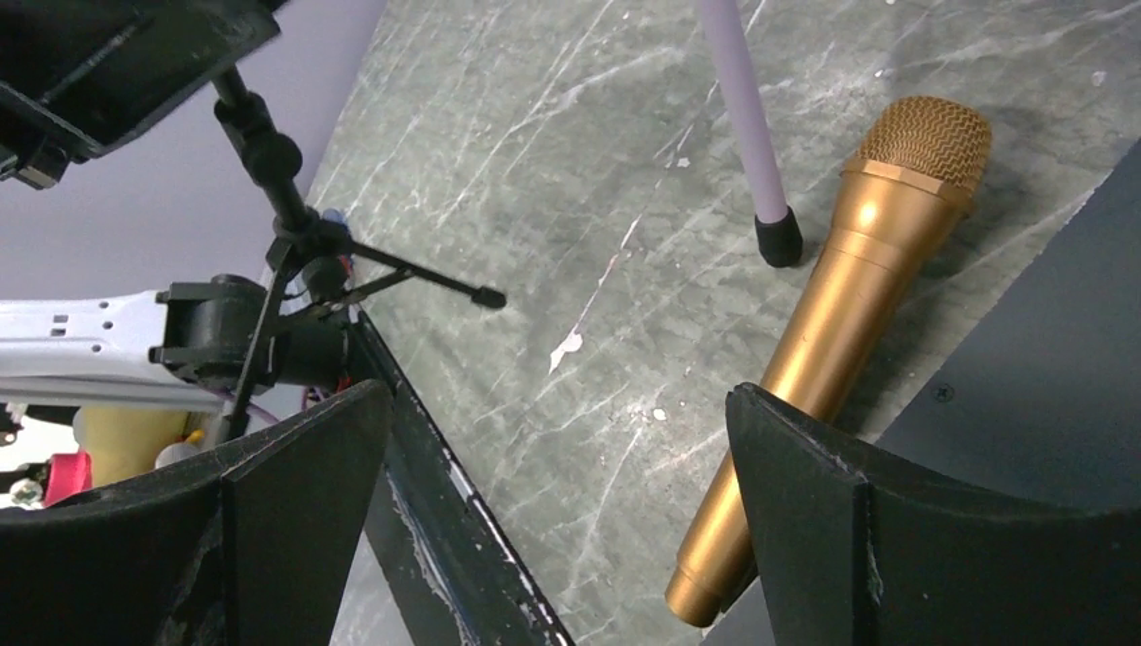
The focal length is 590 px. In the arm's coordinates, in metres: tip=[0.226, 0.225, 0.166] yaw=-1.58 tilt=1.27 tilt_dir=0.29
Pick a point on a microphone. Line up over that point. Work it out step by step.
Microphone: pixel (912, 171)
Spot straight below the gripper: (809, 434)
Gap right in the picture: about 0.066 m
Gap up in the picture: about 0.084 m
Picture right, in the arm's axes = (cos(yaw), sin(yaw)) = (cos(-1.58), sin(-1.58)) = (-0.009, -1.000)
Picture up, in the arm's axes = (-sin(yaw), cos(yaw)) = (1.000, -0.009)
Move = gap right * picture right + gap up * picture up = 0.066 * (-0.009, -1.000) + 0.084 * (1.000, -0.009) = (0.083, -0.067) m
Target = tip + move = (0.226, 0.225) + (0.083, -0.067) = (0.309, 0.158) m
Length of the move = sqrt(0.083^2 + (-0.067)^2) = 0.107 m
Lined up before moving (within 0.02 m)? 0.107 >= 0.02, so no
